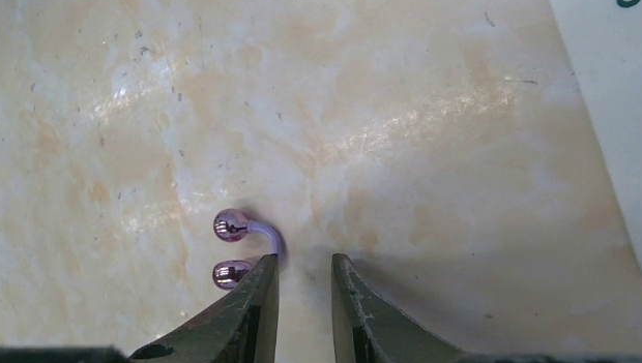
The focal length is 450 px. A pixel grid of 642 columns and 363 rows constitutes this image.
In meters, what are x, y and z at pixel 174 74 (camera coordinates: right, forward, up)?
(-0.059, 0.182, 0.043)

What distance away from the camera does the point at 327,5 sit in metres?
0.145

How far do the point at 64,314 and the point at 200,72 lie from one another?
0.542ft

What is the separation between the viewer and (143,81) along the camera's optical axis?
191 millimetres

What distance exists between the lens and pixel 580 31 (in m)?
0.111

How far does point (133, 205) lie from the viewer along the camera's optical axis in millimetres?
203

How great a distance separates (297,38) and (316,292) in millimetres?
87

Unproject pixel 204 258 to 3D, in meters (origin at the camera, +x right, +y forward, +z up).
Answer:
(-0.048, 0.184, -0.032)

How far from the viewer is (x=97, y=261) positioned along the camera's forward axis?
0.726 ft

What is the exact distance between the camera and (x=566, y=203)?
4.58 inches

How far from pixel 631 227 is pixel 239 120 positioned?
12.6 cm

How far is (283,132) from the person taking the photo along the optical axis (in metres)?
0.159

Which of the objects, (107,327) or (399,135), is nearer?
(399,135)

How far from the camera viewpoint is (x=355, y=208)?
14.7cm

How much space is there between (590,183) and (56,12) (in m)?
0.237

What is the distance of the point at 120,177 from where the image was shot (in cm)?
20.6

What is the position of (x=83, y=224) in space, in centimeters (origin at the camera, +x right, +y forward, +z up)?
(-12.1, 22.5, -2.2)

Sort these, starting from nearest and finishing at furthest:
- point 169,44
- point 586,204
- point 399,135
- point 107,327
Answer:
1. point 586,204
2. point 399,135
3. point 169,44
4. point 107,327

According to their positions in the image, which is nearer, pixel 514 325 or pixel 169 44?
pixel 514 325

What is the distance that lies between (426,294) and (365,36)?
82 millimetres

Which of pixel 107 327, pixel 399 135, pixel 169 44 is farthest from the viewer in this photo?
pixel 107 327

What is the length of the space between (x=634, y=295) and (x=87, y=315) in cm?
24.0

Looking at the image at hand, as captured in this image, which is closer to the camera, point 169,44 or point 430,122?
point 430,122
